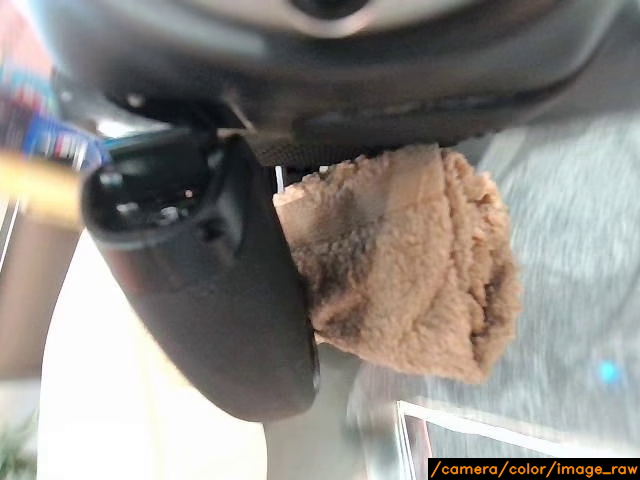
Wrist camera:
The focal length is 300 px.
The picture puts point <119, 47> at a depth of 4 cm.
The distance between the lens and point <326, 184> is 8 cm.
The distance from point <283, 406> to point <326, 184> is 6 cm.
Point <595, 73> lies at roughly 11 cm from the camera.
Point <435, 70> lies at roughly 5 cm from the camera.
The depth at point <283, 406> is 9 cm.
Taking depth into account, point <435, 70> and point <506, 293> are 6 cm apart.
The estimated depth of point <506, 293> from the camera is 8 cm.
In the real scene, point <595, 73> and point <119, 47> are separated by 15 cm, point to point.
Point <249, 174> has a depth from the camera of 6 cm.
